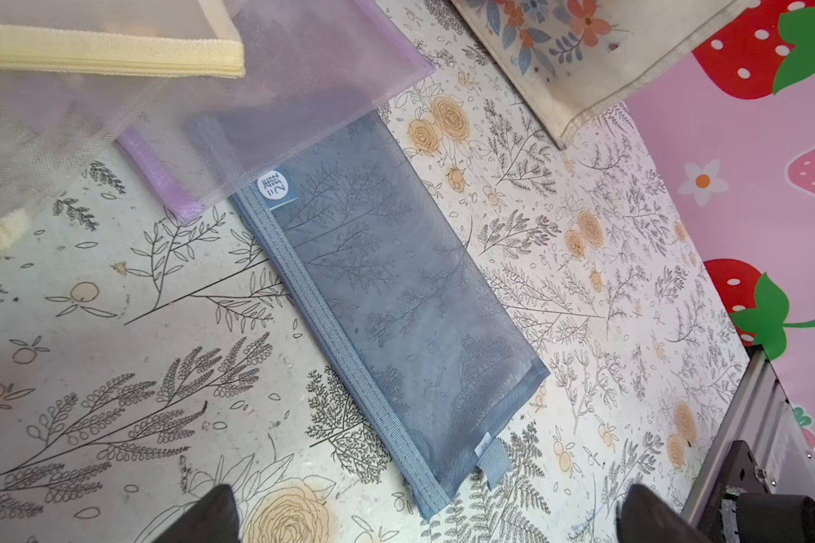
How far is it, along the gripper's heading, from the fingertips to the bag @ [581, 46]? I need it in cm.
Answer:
33.1 centimeters
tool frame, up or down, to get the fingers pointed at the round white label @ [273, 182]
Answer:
up
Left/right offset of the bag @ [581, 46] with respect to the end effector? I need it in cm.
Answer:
right by 12.5 centimeters
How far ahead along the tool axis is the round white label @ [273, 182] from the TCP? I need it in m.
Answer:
0.158 meters
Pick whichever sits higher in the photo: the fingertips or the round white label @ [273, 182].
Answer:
the round white label @ [273, 182]
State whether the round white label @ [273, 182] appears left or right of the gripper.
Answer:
left
